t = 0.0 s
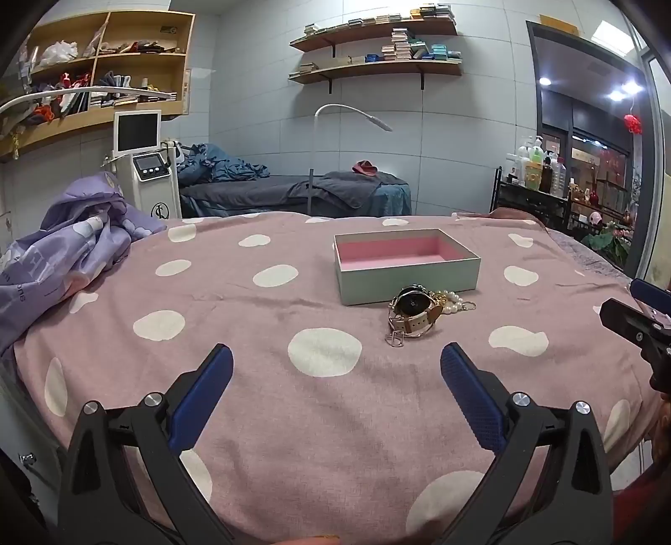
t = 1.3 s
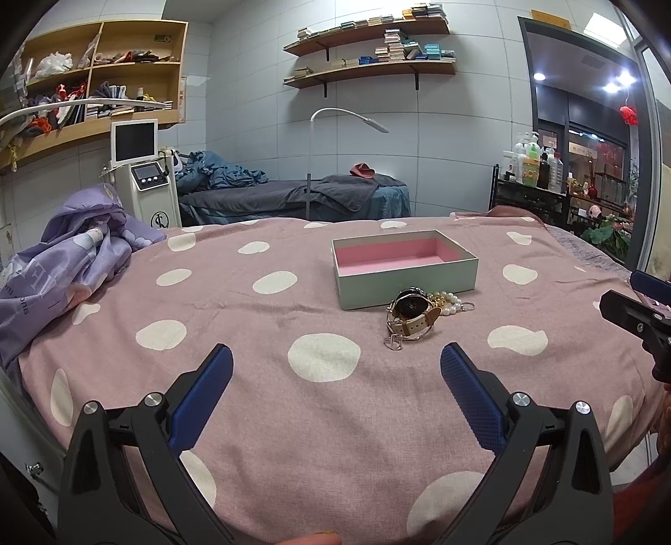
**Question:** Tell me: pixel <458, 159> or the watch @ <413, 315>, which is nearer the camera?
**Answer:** The watch @ <413, 315>.

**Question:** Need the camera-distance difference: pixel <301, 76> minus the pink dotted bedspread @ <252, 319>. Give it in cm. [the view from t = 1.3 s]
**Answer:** 113.0 centimetres.

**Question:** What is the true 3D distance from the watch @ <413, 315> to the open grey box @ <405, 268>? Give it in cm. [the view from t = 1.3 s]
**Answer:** 6.4 centimetres.

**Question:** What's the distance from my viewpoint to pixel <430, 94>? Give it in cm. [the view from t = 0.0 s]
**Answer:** 123.8 centimetres.

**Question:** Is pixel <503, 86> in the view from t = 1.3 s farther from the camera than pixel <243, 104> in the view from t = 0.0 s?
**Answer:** No.

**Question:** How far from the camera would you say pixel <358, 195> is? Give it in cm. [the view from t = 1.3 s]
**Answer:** 105.8 centimetres.

